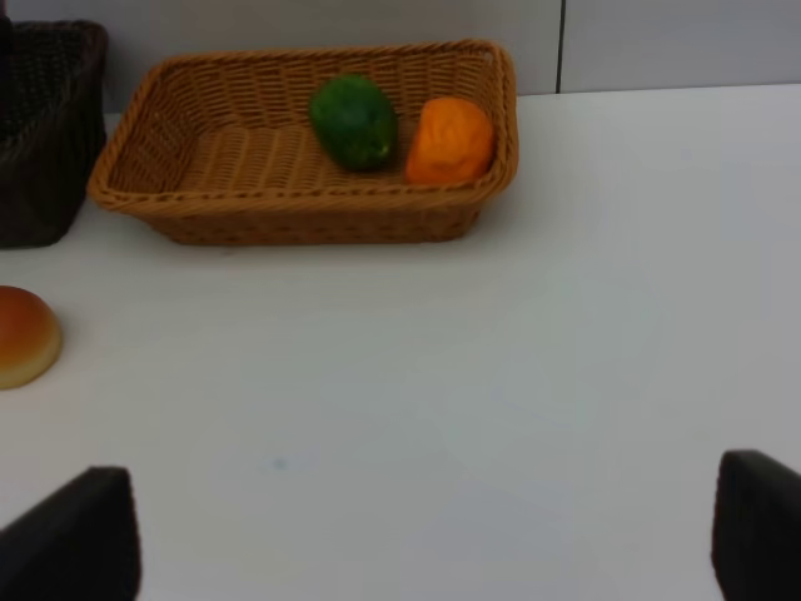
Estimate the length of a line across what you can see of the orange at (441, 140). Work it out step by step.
Actual size: about 6.0 cm
Edge pixels: (413, 140), (493, 140)
Apparent size = 493 - 413 = 80 px
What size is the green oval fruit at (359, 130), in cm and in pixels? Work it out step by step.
Actual size: about 7.7 cm
Edge pixels: (334, 79), (378, 167)
Apparent size = sqrt((378 - 334)^2 + (167 - 79)^2) = 98 px
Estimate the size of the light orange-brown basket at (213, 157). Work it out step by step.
Actual size: about 30.3 cm
Edge pixels: (100, 157), (517, 137)
Apparent size = sqrt((517 - 100)^2 + (157 - 137)^2) = 417 px
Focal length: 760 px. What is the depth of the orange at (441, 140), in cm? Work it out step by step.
Depth = focal length * actual size / apparent size = 760 * 6.0 / 80 = 57.0 cm
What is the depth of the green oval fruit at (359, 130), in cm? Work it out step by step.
Depth = focal length * actual size / apparent size = 760 * 7.7 / 98 = 59.7 cm
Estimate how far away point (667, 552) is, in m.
0.40
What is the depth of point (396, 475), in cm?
44.4
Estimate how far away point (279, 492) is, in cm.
44.2
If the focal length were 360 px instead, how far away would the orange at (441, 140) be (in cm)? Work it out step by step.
Depth = focal length * actual size / apparent size = 360 * 6.0 / 80 = 27.0 cm
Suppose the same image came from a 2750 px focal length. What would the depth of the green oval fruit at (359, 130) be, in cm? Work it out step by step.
Depth = focal length * actual size / apparent size = 2750 * 7.7 / 98 = 216.1 cm
